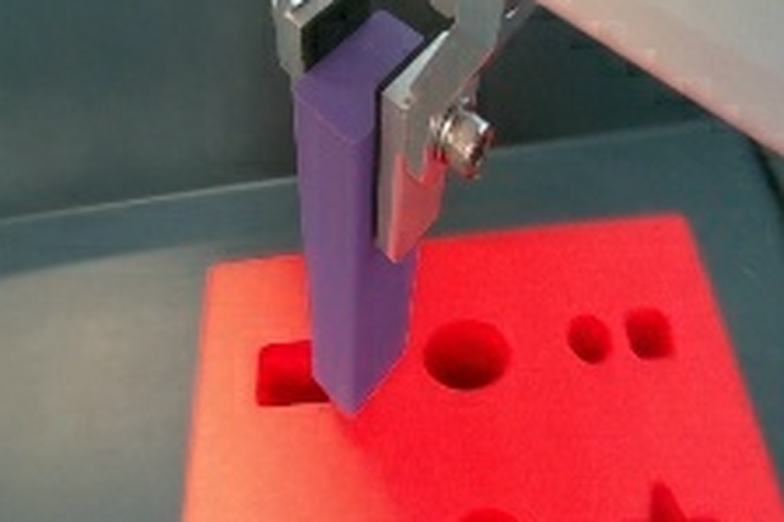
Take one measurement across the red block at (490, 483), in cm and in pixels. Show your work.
Real size ≈ 23.0 cm
Edge pixels: (187, 483), (775, 483)
Apparent size = 775 - 187 = 588 px
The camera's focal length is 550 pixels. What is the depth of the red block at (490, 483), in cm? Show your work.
Depth = focal length * real size / apparent size = 550 * 23.0 / 588 = 21.5 cm
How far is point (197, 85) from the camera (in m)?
0.328
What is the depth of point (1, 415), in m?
0.314
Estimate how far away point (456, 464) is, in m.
0.221
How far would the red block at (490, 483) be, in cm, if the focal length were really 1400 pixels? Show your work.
Depth = focal length * real size / apparent size = 1400 * 23.0 / 588 = 54.8 cm
